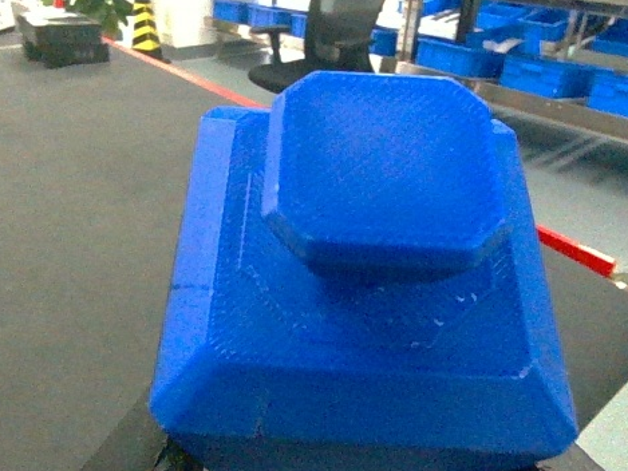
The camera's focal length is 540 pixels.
Q: Depth estimate for the spot at pixel column 210, row 237, please. No need to be exact. Spell it out.
A: sixty-nine millimetres
Q: Depth estimate for the spot at pixel column 103, row 360, please. No need to be exact. Spell it out.
A: three hundred eighty-eight millimetres
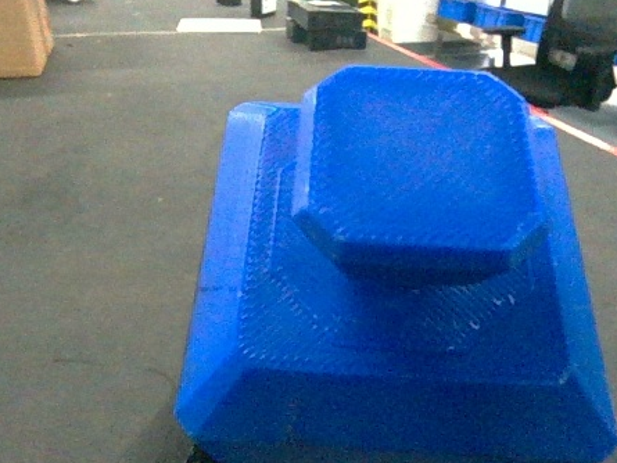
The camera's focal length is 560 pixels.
Q: Depth estimate for the spot at pixel column 54, row 60, please. No need to be exact. Spell it out.
A: one thousand one hundred seven millimetres
Q: Depth estimate for the spot at pixel column 54, row 75, please. No need to be exact. Spell it out.
A: one thousand twenty-two millimetres
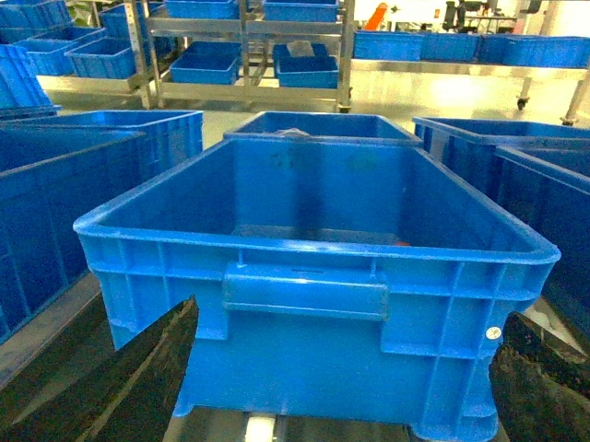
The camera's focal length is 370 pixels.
Q: Depth estimate for the spot at pixel column 29, row 217, please. No need to be exact. Spell it out.
A: three hundred ninety-two millimetres
Q: Depth estimate for the spot at pixel column 260, row 361, please. No need to be exact. Spell it out.
A: two hundred sixty-nine millimetres
